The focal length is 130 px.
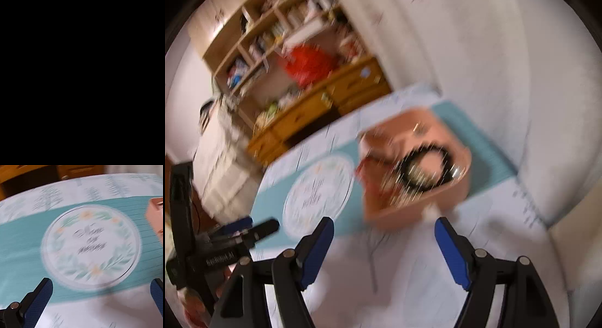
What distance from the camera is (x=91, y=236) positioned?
254 millimetres

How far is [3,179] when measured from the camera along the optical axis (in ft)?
2.381

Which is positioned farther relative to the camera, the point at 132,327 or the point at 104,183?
the point at 104,183

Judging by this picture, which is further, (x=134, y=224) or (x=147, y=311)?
(x=134, y=224)

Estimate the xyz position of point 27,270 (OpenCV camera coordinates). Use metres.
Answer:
(-0.110, 0.047, 0.233)

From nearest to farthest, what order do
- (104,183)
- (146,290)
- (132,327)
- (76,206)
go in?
(132,327) → (146,290) → (76,206) → (104,183)

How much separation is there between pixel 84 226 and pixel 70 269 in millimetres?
99

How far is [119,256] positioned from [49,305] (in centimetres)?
15.5

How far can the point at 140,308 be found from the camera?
17.0 cm

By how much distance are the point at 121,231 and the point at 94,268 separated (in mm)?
97

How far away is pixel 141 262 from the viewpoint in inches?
8.31

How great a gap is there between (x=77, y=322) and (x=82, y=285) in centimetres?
6.3

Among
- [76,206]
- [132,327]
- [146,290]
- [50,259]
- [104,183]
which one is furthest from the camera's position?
[104,183]

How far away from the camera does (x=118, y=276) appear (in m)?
0.205

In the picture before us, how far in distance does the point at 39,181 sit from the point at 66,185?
0.628 metres

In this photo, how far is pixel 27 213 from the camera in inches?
12.61

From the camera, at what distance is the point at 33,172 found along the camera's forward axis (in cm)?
76.4

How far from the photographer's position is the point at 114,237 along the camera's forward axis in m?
0.246

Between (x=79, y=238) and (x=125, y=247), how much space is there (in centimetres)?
9.2

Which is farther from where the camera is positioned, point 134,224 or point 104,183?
point 104,183

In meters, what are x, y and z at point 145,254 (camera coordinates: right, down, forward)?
(0.122, 0.015, 0.218)

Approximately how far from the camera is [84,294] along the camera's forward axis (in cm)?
19.7

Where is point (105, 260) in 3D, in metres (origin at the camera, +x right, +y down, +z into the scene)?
(0.044, 0.025, 0.224)
